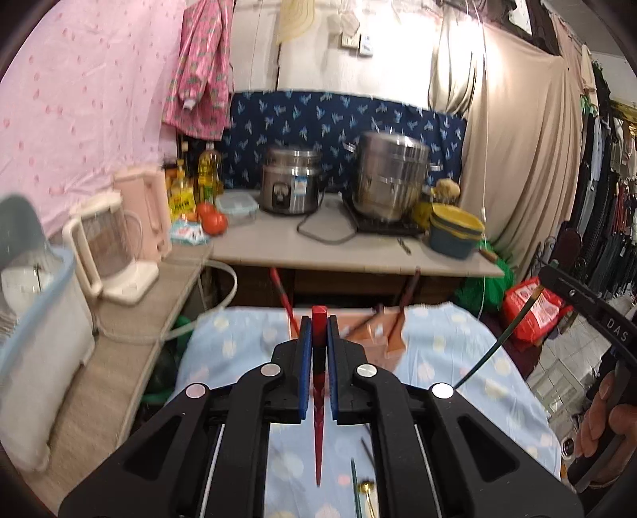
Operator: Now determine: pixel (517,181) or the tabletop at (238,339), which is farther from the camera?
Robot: Pixel (517,181)
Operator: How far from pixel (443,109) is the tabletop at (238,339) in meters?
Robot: 1.363 meters
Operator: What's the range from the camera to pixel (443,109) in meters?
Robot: 0.995 meters
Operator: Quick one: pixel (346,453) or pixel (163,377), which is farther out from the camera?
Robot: Pixel (163,377)
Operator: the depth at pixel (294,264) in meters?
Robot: 0.694 meters
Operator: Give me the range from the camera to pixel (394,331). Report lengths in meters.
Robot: 0.386 meters
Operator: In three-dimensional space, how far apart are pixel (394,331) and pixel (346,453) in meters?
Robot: 0.221 meters
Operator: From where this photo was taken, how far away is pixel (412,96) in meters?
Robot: 1.036 meters
